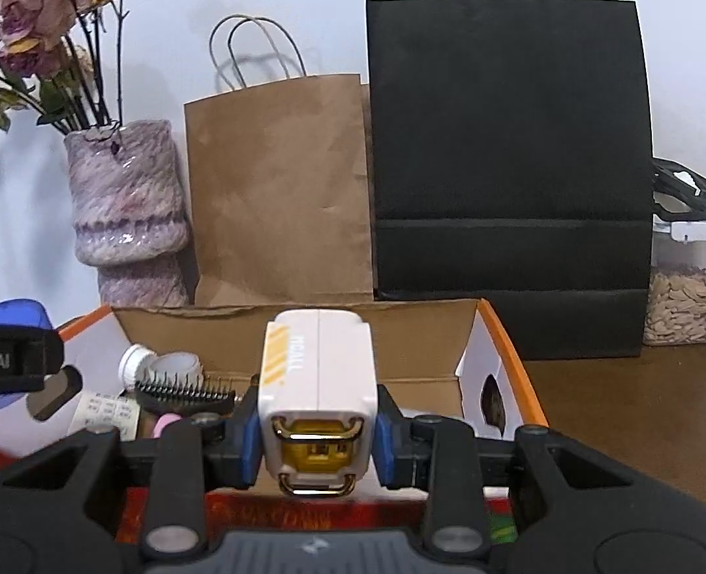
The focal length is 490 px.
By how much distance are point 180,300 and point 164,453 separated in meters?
0.480

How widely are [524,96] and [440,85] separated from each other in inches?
2.84

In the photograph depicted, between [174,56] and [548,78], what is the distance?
42.2cm

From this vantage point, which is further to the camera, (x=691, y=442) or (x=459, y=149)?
(x=459, y=149)

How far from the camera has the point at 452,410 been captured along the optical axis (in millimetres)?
345

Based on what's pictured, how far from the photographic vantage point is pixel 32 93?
1.497 feet

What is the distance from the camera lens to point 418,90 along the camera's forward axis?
38.5 cm

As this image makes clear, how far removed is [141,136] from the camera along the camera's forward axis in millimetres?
445

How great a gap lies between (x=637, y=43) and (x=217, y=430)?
1.426 feet

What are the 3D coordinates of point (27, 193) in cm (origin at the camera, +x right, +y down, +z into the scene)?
(-48.9, -14.1, 60.2)

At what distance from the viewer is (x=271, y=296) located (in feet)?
1.607

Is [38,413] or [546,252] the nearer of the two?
[38,413]

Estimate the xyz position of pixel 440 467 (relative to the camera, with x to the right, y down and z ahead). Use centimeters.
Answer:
(1.5, 3.1, 7.9)

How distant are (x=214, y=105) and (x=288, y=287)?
212 mm

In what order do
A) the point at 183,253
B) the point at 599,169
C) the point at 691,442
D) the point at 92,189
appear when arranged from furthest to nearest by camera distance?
the point at 183,253, the point at 92,189, the point at 599,169, the point at 691,442

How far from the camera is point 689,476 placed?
23.3 cm

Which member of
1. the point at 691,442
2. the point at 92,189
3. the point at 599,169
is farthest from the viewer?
the point at 92,189

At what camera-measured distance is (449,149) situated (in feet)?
1.288

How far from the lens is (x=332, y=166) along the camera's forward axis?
1.494 ft

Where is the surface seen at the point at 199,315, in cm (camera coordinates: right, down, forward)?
(-13.0, 2.4, 39.6)

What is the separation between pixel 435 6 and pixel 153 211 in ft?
1.114

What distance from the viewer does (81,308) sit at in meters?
0.639

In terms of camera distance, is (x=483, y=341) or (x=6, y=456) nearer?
(x=6, y=456)
